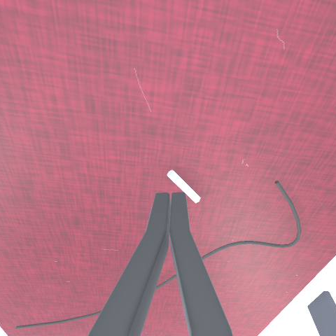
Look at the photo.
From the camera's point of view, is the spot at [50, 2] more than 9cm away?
yes

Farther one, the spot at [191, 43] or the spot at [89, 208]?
the spot at [89, 208]

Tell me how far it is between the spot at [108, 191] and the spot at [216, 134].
12.3cm

